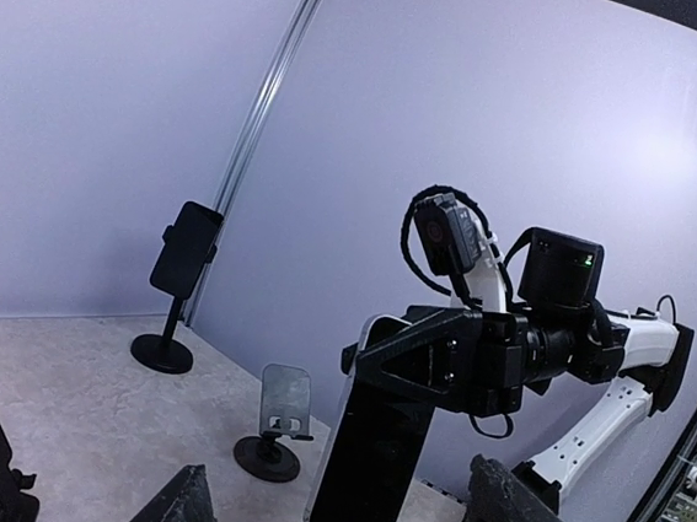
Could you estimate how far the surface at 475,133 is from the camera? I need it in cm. 72.0
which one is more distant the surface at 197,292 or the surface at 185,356 surface at 197,292
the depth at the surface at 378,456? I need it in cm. 25.2
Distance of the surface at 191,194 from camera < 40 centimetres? No.
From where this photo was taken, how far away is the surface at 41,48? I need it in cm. 46.8
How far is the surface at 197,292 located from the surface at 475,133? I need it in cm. 68.6
